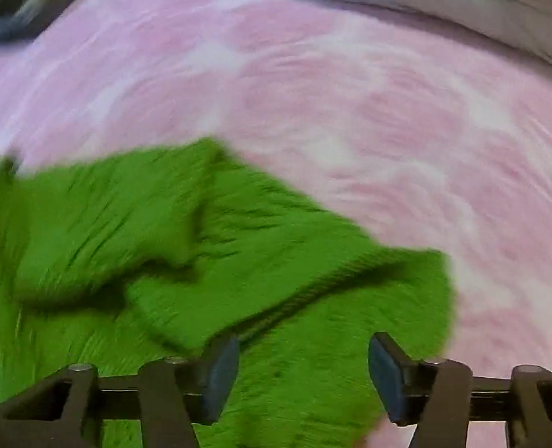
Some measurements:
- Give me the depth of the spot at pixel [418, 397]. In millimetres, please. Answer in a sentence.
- The spot at pixel [418, 397] is at a depth of 91 mm.
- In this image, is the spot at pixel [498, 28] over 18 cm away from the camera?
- Yes.
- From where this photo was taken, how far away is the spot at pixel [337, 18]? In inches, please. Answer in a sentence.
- Seen from the camera, the spot at pixel [337, 18] lies at a depth of 19.0 in.
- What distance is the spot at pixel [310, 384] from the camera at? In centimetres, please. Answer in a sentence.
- In this image, the depth of the spot at pixel [310, 384] is roughly 24.0 cm.
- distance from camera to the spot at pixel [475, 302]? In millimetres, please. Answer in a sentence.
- Looking through the camera, the spot at pixel [475, 302] is about 273 mm away.
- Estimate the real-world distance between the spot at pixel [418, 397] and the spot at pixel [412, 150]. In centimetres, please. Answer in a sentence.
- A string stretched from the spot at pixel [418, 397] to the spot at pixel [412, 150] would measure 29.8 cm.
